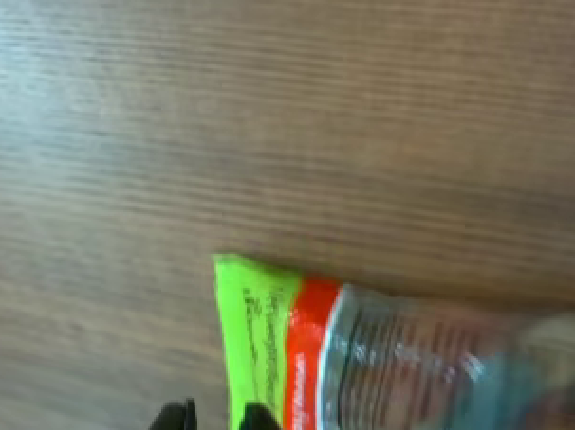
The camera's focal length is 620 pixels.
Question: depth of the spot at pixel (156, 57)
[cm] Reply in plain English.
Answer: The z-distance from the camera to the spot at pixel (156, 57) is 14.2 centimetres.

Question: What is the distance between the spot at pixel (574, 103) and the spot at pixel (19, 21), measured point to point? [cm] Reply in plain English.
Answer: The distance of the spot at pixel (574, 103) from the spot at pixel (19, 21) is about 12.7 centimetres.

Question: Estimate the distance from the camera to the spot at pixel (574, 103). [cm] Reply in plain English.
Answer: The camera is separated from the spot at pixel (574, 103) by 12.9 centimetres.

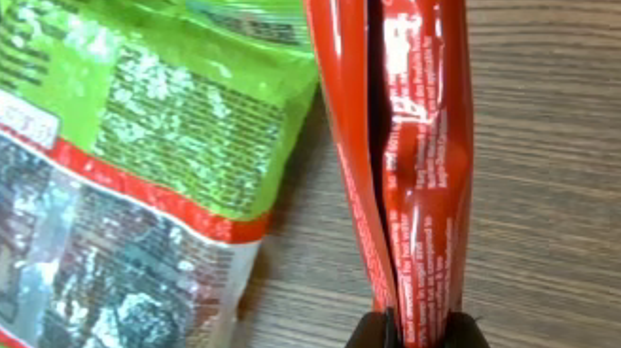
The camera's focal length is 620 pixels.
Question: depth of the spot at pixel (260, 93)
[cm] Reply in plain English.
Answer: The z-distance from the camera to the spot at pixel (260, 93) is 19.2 centimetres.

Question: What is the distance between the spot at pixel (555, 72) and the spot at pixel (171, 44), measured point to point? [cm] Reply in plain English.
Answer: The distance of the spot at pixel (555, 72) from the spot at pixel (171, 44) is about 11.9 centimetres.

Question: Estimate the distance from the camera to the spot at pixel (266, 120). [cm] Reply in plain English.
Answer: The camera is separated from the spot at pixel (266, 120) by 19.3 centimetres.

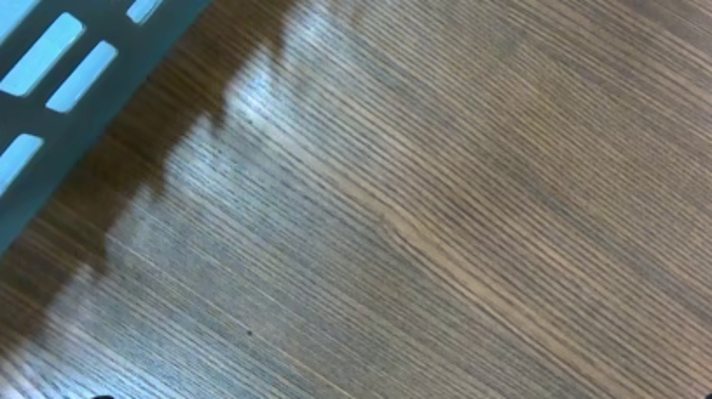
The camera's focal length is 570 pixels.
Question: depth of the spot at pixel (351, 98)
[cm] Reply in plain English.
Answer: The z-distance from the camera to the spot at pixel (351, 98) is 23.2 centimetres.

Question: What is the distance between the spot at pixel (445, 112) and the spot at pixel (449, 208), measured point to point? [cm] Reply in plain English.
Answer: The distance of the spot at pixel (445, 112) from the spot at pixel (449, 208) is about 3.9 centimetres.

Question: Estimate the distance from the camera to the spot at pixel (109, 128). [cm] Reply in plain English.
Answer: The camera is separated from the spot at pixel (109, 128) by 23.9 centimetres.

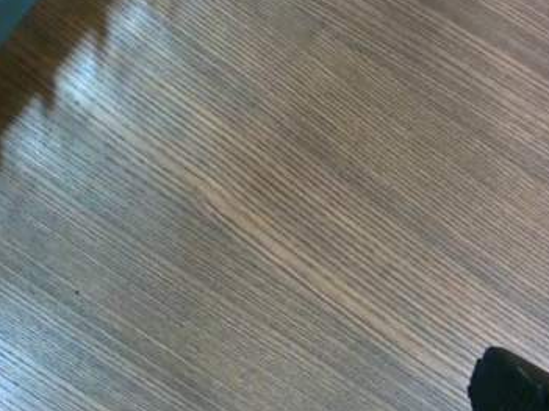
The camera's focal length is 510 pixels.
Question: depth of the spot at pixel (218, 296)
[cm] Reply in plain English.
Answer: The z-distance from the camera to the spot at pixel (218, 296) is 22.0 centimetres.

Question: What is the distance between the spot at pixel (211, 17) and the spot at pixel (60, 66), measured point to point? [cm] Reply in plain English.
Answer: The distance of the spot at pixel (211, 17) from the spot at pixel (60, 66) is about 7.2 centimetres.

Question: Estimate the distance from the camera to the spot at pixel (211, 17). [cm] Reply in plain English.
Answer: The camera is separated from the spot at pixel (211, 17) by 22.7 centimetres.

